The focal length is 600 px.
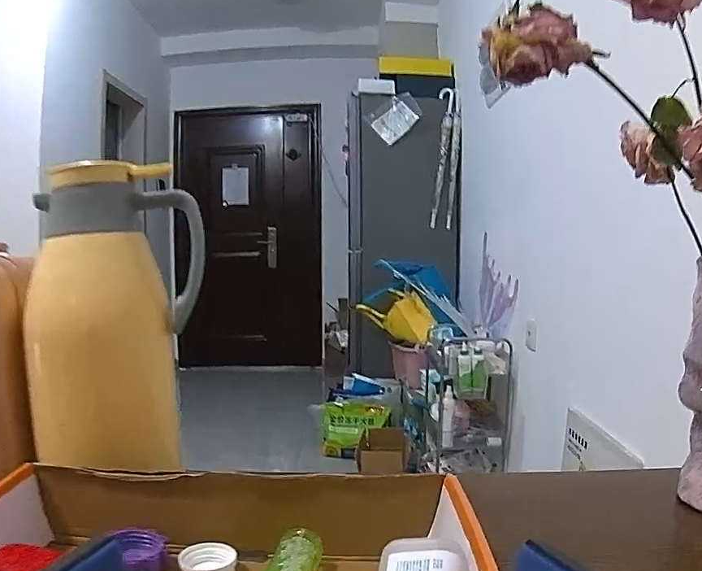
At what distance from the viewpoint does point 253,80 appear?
469.2 centimetres

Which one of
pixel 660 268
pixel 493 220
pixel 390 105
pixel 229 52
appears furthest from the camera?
pixel 229 52

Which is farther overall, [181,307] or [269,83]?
[269,83]

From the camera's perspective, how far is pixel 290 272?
475.3 cm

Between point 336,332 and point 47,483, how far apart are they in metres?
3.36

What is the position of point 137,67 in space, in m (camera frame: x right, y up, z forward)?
(-1.463, 1.604, 3.923)

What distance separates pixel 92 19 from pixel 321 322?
2839 millimetres

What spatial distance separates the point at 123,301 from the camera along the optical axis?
48.1 centimetres

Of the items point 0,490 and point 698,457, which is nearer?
point 0,490

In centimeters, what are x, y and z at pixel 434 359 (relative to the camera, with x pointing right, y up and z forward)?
(30.3, -26.3, 217.5)

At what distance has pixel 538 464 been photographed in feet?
5.59

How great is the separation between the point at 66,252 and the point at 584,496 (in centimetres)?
53.2

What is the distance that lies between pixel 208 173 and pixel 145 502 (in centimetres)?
458.5

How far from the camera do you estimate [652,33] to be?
1028 mm

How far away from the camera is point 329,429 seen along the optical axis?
272.8 cm

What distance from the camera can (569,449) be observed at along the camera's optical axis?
1429 millimetres

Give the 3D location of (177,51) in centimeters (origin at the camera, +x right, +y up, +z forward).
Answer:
(-132.7, 190.7, 443.6)

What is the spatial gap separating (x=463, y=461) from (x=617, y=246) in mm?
1105

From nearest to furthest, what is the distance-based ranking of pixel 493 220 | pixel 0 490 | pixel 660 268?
pixel 0 490 → pixel 660 268 → pixel 493 220

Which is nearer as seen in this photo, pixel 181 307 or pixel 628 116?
pixel 181 307

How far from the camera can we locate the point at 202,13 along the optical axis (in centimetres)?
402.6

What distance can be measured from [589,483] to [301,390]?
3.67 metres

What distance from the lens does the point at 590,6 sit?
51.85 inches
